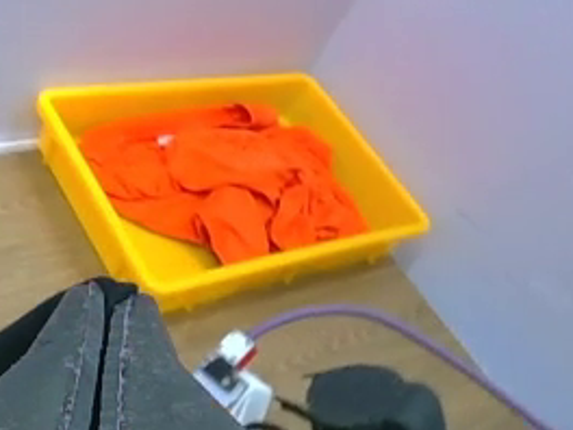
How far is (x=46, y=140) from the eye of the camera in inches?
31.62

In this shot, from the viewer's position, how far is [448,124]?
95.3 cm

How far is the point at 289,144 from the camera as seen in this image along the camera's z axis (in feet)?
3.10

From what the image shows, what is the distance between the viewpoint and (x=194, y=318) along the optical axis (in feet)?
2.56

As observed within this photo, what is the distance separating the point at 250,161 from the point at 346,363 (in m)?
0.22

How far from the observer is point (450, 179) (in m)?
0.96

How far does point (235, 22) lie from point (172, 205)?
215 mm

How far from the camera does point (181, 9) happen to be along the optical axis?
2.753ft

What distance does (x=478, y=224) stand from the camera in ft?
3.11

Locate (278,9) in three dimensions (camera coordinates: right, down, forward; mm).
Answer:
(-10, -223, 934)

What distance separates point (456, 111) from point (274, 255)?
26.0 cm

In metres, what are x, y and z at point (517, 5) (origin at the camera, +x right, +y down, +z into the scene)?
(0.223, -0.206, 0.877)

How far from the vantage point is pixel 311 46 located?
1.03 meters

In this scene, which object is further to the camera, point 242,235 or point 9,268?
point 242,235

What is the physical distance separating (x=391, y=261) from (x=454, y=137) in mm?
152

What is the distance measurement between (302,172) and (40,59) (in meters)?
0.29

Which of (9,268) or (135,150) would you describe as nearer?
(9,268)

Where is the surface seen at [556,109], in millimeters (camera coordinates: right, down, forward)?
(256, -102, 870)

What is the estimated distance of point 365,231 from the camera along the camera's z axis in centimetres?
96.9

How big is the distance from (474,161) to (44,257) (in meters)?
0.47
